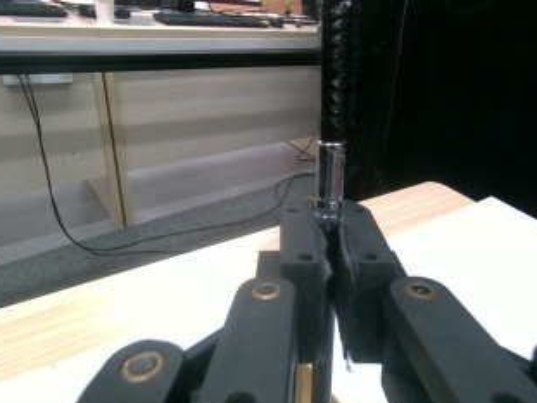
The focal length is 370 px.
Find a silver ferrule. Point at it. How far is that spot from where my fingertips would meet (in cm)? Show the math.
Where the fingertips would meet: at (321, 229), depth ≈ 11.2 cm
Silver ferrule: at (330, 159), depth ≈ 8.7 cm
Ahead = object depth - fingertip depth = 8.7 - 11.2 = -2.5 cm
Right of the fingertips ≈ 0.0 cm
Down from the fingertips ≈ -1.7 cm
Total distance = √(ahead² + right² + down²) = √((-2.5)² + 0.0² + (-1.7)²) = 3.0 cm
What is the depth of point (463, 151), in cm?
127.1
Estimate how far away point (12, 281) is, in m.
1.202
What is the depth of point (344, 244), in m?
0.086
